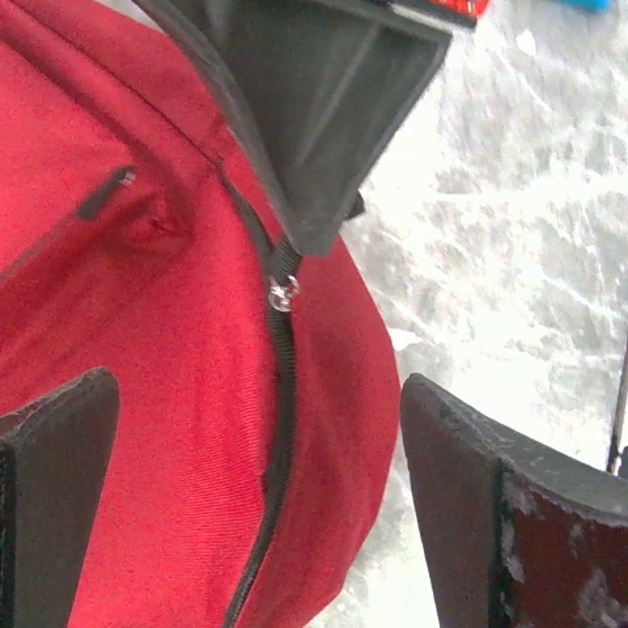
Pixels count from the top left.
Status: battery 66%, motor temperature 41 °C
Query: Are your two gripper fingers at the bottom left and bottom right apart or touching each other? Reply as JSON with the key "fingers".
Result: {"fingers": "apart"}
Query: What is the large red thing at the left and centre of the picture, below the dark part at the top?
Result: a red fabric bag or garment
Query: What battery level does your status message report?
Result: The status message reports a battery level of 66%.
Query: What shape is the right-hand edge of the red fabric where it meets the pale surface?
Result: curved, bulging outward
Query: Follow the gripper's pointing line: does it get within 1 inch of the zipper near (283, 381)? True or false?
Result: False
